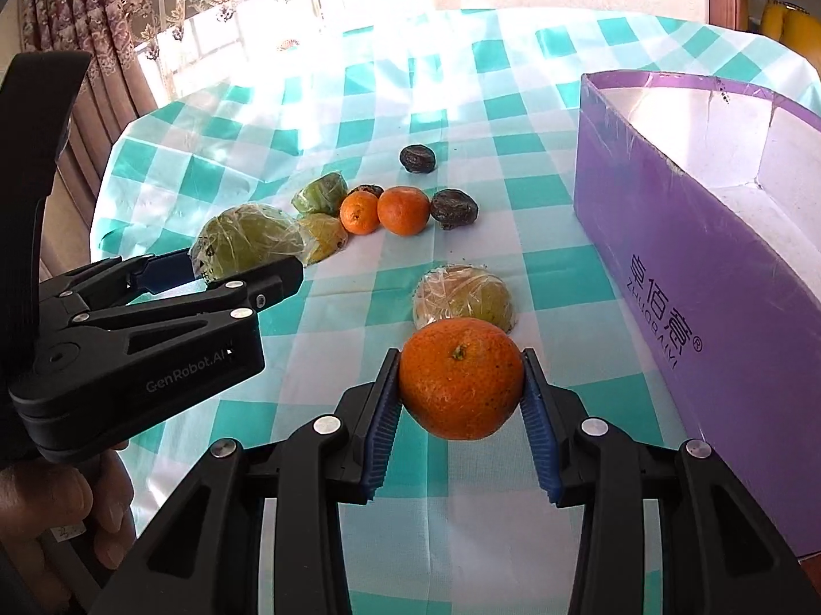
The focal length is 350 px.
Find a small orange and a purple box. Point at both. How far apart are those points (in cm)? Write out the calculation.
Small orange: at (401, 206), depth ≈ 27.6 cm
Purple box: at (755, 242), depth ≈ 8.2 cm
Offset in the image plane ≈ 14.6 cm
Depth offset = 27.6 - 8.2 = 19.4 cm
Total distance = sqrt(offset in the image plane^2 + depth offset^2) = sqrt(14.6^2 + 19.4^2) = 24.3 cm
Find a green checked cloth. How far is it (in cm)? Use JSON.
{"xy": [459, 548], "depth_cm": 12.8}
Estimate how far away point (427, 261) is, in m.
0.272
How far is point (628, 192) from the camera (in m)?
0.168
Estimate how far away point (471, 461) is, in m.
0.161
